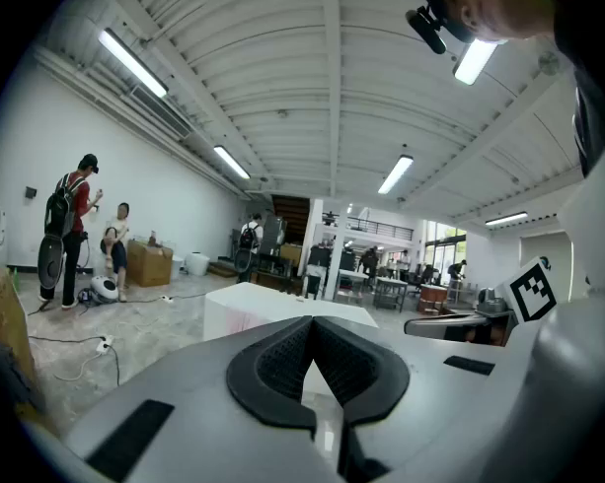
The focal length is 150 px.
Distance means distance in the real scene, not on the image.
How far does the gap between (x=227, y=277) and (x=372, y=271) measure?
4.219 m

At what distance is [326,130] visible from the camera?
190.7cm

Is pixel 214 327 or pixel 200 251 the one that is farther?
pixel 200 251

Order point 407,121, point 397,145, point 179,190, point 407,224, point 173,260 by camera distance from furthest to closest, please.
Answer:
point 407,224 → point 179,190 → point 173,260 → point 397,145 → point 407,121

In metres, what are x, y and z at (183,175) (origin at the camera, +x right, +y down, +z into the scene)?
(-2.737, -1.494, 2.746)

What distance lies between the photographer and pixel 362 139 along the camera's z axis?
1890 millimetres

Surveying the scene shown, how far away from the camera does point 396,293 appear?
141.64 inches

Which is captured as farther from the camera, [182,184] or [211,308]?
[182,184]

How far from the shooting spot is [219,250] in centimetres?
451.5

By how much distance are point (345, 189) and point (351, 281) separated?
252.6cm

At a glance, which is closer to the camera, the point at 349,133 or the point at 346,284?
the point at 349,133

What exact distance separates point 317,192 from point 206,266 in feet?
11.545

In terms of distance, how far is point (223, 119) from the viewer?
1.749 meters

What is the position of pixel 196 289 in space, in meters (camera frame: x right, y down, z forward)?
(-2.005, 0.900, 2.434)

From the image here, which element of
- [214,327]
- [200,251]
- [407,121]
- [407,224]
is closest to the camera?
[214,327]

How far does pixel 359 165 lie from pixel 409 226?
4520mm

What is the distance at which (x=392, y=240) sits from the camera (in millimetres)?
5424

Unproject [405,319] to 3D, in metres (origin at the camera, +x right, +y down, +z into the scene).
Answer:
(2.262, 1.755, 2.654)

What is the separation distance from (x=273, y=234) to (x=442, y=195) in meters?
4.498

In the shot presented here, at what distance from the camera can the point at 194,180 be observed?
3.105 m

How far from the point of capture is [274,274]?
3.788 metres

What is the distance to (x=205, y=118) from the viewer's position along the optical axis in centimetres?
181.6

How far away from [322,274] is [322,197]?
208.0 centimetres
